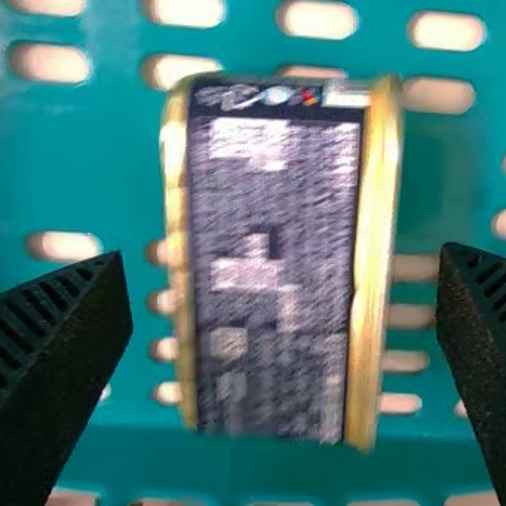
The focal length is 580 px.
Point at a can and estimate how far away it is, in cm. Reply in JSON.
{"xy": [281, 165], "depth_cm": 12.8}
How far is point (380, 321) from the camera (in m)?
0.136
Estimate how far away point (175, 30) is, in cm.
16.4
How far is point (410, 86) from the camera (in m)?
0.172
